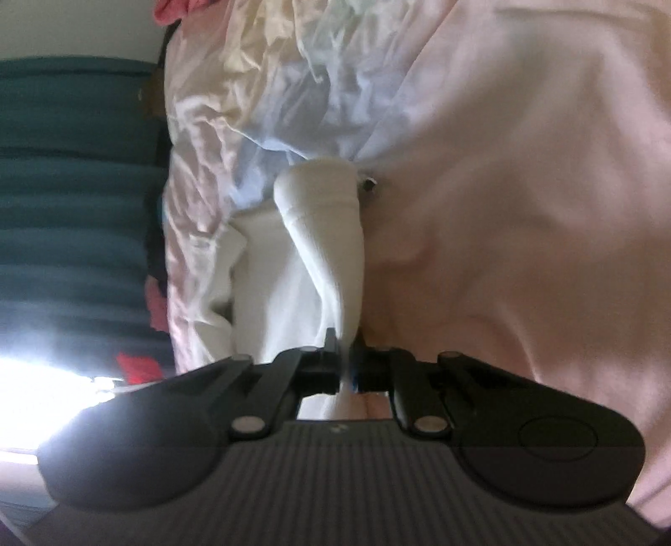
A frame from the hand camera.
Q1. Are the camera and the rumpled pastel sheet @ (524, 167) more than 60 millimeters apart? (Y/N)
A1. Y.

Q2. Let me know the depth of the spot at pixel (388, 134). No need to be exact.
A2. The distance from the camera to the spot at pixel (388, 134) is 184 millimeters.

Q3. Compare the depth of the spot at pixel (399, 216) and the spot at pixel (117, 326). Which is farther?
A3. When the spot at pixel (399, 216) and the spot at pixel (117, 326) are compared by camera distance, the farther is the spot at pixel (117, 326).

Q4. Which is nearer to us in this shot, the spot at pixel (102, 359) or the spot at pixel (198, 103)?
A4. Of the spot at pixel (198, 103) and the spot at pixel (102, 359), the one nearer the lens is the spot at pixel (198, 103).

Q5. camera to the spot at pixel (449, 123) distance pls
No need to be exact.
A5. The camera is separated from the spot at pixel (449, 123) by 148 millimeters.

